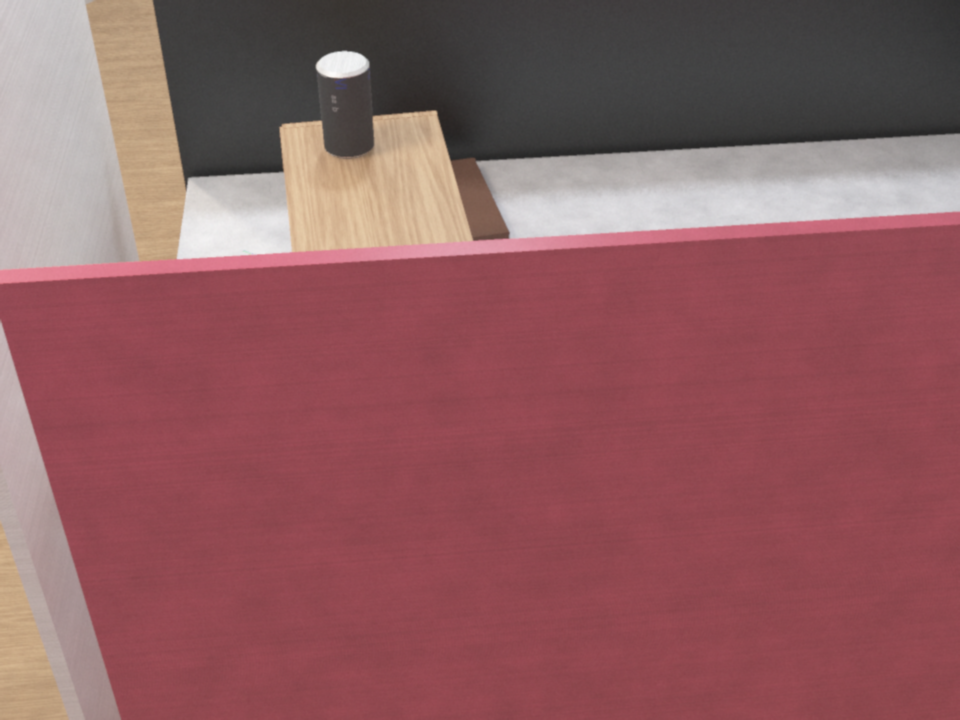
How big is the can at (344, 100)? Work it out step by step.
Actual size ≈ 13.4 cm
Edge pixels: (341, 52), (349, 158)
Size in the image = sqrt((349 - 341)^2 + (158 - 52)^2) = 106 px
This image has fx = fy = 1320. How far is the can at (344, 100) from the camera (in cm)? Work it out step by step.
Depth = focal length * actual size / size in the image = 1320 * 13.4 / 106 = 166.9 cm
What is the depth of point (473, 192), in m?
2.130
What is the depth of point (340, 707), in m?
1.508
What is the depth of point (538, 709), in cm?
154.6
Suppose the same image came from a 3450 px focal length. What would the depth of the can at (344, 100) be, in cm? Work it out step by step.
Depth = focal length * actual size / size in the image = 3450 * 13.4 / 106 = 436.1 cm
